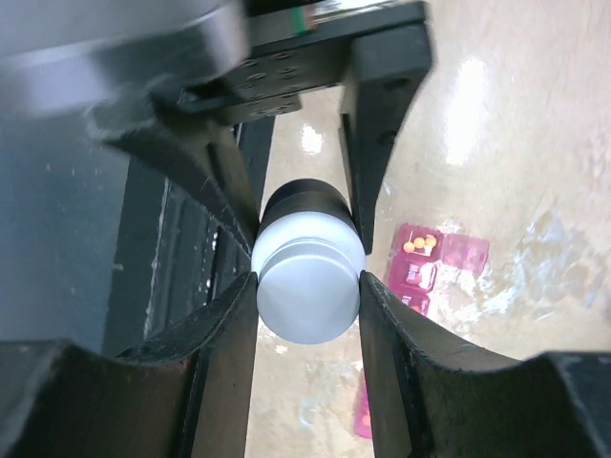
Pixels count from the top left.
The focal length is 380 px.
From the lens, the spot at pixel <295, 406> is about 37.5 cm away.
Between the pale cap seen at <306, 303> and the spot at pixel <503, 134>, the object deeper in the scene is the spot at pixel <503, 134>.
In camera coordinates, the spot at pixel <559, 94> has a depth of 32.6 cm.
